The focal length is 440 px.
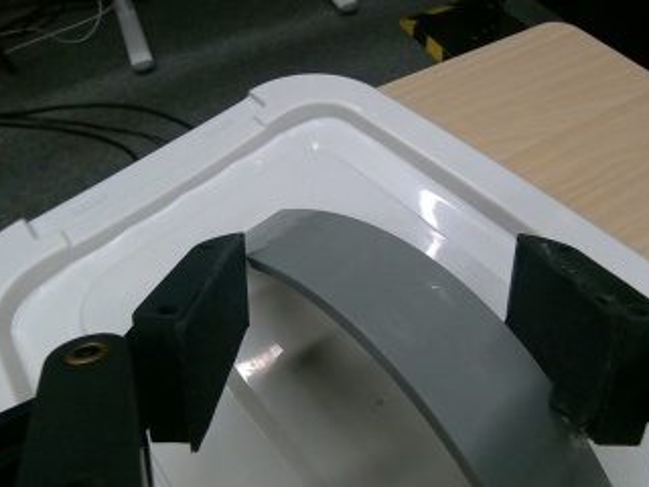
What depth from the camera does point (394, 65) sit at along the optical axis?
142.1 cm

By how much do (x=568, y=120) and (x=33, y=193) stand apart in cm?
132.5

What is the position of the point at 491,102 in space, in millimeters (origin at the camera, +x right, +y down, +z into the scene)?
(141, -119, 365)

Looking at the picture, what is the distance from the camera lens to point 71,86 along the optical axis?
1.483 metres

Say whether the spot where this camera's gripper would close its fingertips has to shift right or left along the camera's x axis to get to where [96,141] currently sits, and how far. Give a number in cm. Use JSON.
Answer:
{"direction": "left", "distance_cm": 69.1}

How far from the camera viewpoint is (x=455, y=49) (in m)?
1.406

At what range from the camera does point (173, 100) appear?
141.0 cm

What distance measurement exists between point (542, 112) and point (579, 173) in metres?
0.069

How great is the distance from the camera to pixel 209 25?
163.4 centimetres

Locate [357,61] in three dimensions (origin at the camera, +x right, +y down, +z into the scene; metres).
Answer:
(0.111, -0.600, 1.450)

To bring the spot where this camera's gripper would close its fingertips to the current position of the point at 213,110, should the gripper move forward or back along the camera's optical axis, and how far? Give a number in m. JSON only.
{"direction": "forward", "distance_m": 1.259}

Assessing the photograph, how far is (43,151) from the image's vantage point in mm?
1318

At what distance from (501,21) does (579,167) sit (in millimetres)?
1334

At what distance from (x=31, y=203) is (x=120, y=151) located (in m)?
0.270

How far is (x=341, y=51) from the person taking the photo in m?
1.484

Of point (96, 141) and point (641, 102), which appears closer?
point (641, 102)

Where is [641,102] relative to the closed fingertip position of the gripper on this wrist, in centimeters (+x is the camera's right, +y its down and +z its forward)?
(25.0, -12.5, 24.1)

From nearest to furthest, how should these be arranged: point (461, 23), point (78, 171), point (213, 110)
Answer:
point (78, 171)
point (213, 110)
point (461, 23)

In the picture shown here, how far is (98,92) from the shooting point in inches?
57.17

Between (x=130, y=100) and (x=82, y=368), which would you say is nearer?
(x=82, y=368)

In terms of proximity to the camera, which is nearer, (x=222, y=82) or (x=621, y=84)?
(x=621, y=84)

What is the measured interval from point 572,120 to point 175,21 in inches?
66.44

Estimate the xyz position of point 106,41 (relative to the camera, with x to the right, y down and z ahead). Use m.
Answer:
(-0.788, -0.730, 1.616)

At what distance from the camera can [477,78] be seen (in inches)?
15.11

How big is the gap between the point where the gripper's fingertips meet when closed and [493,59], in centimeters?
36.3

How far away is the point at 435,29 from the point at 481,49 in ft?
4.014

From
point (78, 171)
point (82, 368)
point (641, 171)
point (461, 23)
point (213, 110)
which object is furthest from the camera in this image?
point (461, 23)
